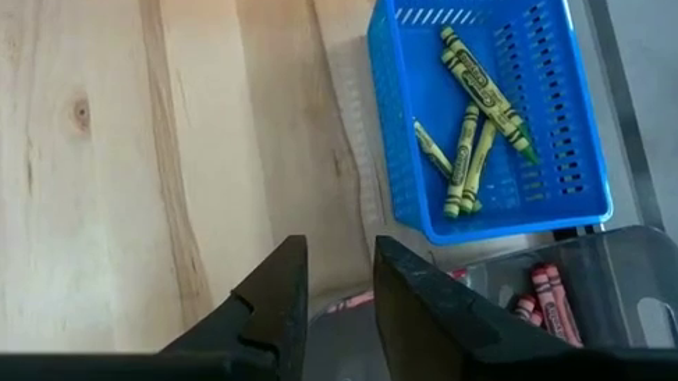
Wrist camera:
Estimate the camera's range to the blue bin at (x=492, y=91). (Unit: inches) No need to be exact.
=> 11 inches
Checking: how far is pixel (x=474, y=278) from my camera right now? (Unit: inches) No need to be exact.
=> 11 inches
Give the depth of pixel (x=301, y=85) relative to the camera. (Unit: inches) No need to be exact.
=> 11 inches
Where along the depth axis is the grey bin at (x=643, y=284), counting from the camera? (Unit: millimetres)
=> 244 millimetres
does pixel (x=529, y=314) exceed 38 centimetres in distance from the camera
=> no
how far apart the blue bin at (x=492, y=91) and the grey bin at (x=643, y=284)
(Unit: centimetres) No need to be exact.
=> 13 centimetres
